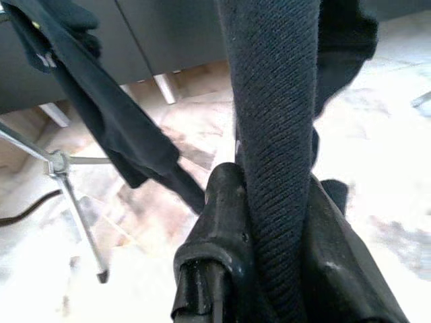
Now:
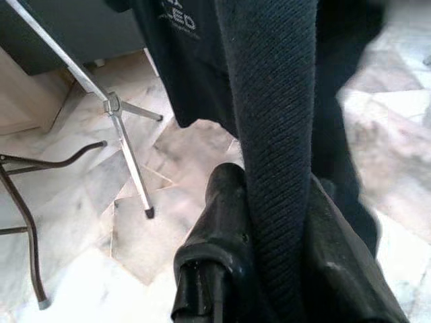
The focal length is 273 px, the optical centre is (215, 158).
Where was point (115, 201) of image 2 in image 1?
[72, 259]
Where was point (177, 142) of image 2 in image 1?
[141, 190]
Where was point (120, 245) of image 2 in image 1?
[69, 314]
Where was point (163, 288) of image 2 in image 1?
out of view
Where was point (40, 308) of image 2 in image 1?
out of view
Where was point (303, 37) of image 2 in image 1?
on the gripper
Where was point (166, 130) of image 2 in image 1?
hidden
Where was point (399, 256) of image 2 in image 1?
out of view
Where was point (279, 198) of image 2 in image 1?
on the gripper
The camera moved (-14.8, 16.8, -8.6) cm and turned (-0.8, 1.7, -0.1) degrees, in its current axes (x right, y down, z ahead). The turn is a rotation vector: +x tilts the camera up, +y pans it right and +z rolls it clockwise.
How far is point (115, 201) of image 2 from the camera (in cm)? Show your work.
Same point in image 1: (72, 259)
Lens distortion: small
With the camera's turn undone = (72, 259) rotated by (0.8, -1.7, 0.1) degrees = (62, 256)
Disparity in y = 256 − 201 = 55 px
Pixels from centre = 256 − 158 = 98 px
Depth = (focal length × move down − pixels from centre × move ahead) ÷ disparity = (273 × 16.8 − 98 × (-8.6)) ÷ 55 = (4586.4 − (-842.8)) ÷ 55 = 5429.2 ÷ 55 = 98.7 cm
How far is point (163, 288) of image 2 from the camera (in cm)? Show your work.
Same point in image 1: out of view, so can't triangulate
Depth ≈ 76.2 cm
